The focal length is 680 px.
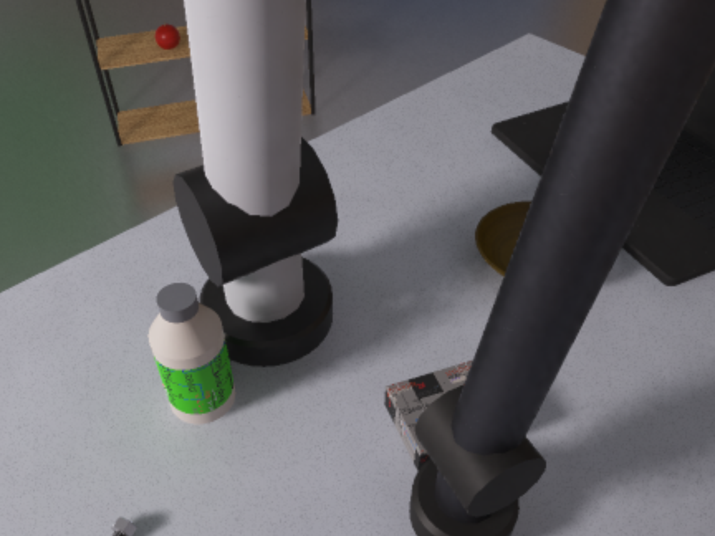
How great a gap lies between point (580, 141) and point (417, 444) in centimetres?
30.8

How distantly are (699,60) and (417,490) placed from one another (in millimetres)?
340

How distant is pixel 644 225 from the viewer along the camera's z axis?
0.738 metres

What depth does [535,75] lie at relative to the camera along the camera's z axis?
987 millimetres

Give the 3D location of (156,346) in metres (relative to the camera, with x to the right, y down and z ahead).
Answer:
(-0.154, 0.060, 0.508)

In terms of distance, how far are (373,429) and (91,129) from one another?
2.176 metres

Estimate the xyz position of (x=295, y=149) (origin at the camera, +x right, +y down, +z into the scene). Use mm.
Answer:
(-45, -85, 490)

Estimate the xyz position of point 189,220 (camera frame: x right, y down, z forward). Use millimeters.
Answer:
(-138, -39, 551)

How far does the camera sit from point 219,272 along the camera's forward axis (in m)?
0.525

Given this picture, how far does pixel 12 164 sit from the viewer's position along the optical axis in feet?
7.399

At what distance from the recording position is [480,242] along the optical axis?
2.310 ft

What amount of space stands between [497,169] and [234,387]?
0.428 metres

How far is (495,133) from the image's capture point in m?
0.871

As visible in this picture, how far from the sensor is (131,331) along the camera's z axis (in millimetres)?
639

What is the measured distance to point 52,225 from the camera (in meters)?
2.027

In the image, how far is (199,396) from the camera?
1.767 ft
